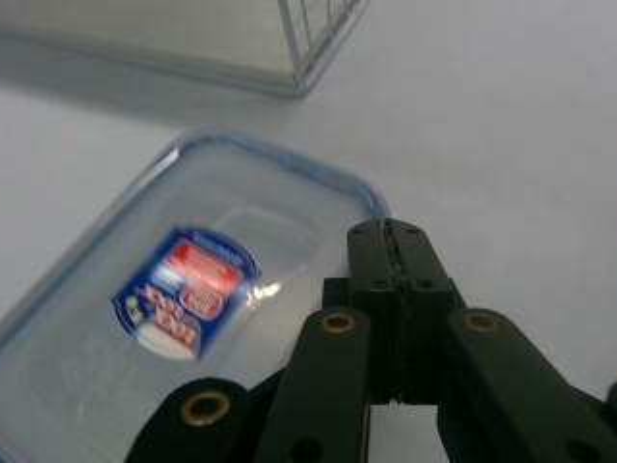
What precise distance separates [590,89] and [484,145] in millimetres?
69

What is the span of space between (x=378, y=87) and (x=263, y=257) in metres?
0.12

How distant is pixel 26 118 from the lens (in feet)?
0.91

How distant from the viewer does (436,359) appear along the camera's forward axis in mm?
75

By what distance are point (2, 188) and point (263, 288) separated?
0.557 ft

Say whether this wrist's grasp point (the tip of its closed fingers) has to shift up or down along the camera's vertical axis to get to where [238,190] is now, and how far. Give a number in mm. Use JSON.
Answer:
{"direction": "up", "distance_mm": 27}

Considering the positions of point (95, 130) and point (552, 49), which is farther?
point (95, 130)

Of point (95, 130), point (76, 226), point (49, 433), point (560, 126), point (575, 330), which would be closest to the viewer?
point (575, 330)

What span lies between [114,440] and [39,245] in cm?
11.0

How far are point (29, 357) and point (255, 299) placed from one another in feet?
0.33

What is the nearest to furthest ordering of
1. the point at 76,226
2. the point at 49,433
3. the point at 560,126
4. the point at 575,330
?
the point at 575,330
the point at 49,433
the point at 560,126
the point at 76,226

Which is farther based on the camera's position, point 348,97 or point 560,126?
point 348,97

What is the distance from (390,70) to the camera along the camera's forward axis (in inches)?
9.46

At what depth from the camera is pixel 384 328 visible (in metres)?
0.08

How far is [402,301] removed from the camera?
7.7 cm

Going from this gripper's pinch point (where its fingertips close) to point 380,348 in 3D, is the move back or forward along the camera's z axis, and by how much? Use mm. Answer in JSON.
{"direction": "back", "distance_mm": 34}

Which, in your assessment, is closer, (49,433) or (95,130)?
(49,433)

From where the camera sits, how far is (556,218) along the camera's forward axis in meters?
0.17

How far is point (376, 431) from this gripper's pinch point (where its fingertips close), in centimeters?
7.8

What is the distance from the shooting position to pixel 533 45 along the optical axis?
231mm

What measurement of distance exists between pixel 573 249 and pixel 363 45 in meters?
0.17

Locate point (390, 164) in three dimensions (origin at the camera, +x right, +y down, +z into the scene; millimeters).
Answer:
(41, -33, 206)

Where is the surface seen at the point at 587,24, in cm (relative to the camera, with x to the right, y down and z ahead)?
(16.5, -12.3, 23.2)

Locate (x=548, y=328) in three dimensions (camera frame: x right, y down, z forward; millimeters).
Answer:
(93, 38, 153)

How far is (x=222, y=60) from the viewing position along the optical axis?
0.25m

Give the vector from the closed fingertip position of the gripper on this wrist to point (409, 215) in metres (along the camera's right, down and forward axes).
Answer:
(0.028, -0.014, 0.079)

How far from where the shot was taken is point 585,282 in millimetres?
159
